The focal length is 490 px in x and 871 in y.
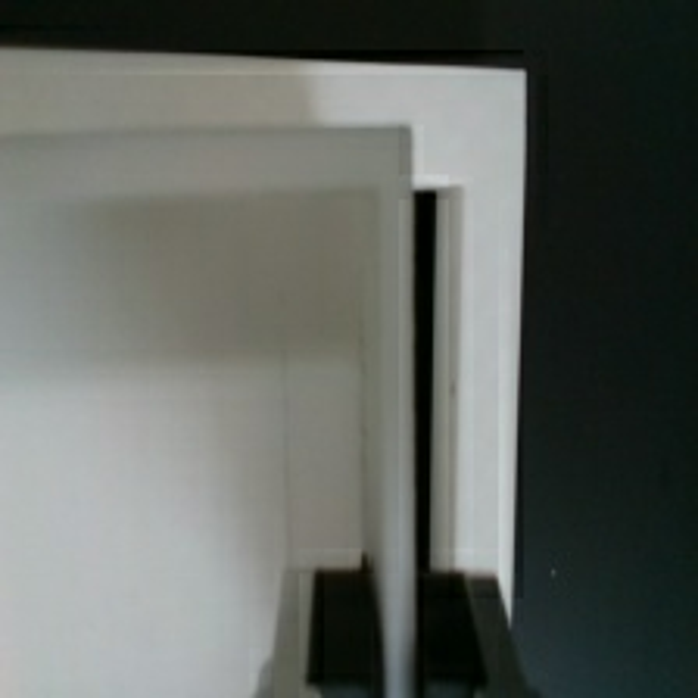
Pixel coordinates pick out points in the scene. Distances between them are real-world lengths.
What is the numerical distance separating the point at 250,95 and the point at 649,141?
153mm

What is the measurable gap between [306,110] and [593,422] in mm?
135

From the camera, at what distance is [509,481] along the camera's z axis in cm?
16.5

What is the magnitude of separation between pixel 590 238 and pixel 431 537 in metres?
0.090

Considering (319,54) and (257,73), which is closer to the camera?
(257,73)

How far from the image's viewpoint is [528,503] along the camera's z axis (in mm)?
196

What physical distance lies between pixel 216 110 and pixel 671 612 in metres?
0.213

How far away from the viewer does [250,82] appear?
14.1 centimetres

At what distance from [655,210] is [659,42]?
0.119ft

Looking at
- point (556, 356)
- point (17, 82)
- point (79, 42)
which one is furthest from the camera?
point (556, 356)

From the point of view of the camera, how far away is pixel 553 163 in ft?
0.615

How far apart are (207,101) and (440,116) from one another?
7.0 centimetres

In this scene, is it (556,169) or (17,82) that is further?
(556,169)

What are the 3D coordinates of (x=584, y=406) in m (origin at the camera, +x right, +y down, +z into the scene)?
(0.092, 0.014, 0.197)

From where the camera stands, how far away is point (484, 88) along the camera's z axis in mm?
155

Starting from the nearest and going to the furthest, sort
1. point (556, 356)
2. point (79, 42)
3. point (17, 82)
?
point (17, 82)
point (79, 42)
point (556, 356)

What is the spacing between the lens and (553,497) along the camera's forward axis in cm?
19.8

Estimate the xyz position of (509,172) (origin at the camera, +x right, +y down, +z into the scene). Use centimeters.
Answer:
(5.0, -3.1, 15.7)

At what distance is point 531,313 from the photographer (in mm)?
191

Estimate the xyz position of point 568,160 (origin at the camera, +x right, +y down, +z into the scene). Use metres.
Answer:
(0.082, -0.039, 0.188)

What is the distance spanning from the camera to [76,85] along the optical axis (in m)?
0.138

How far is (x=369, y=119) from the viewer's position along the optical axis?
0.473ft

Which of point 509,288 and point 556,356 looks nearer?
point 509,288
